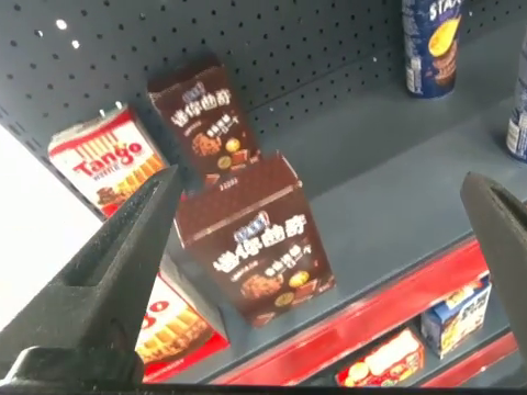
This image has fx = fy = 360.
Input: For my lab report, what is the width of the brown box seen at (245, 224)? Tell me briefly.
Output: The physical width of the brown box seen at (245, 224) comes out to 85 millimetres.
